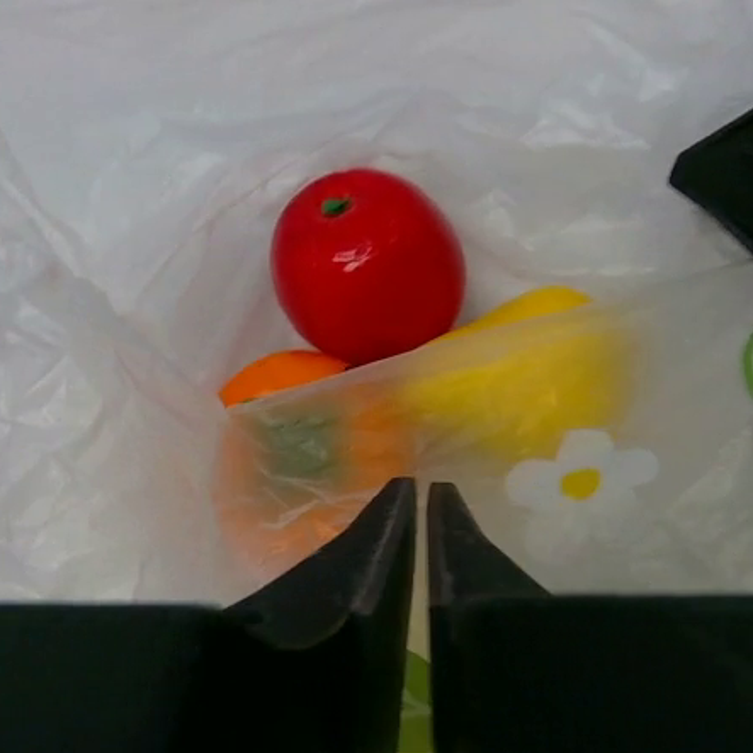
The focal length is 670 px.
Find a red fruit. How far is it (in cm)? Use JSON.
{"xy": [369, 264], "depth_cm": 25.0}
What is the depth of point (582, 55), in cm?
35.5
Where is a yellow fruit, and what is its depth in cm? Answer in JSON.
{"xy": [539, 369], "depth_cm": 24.5}
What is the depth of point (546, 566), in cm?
26.7
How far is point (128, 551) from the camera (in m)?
0.284
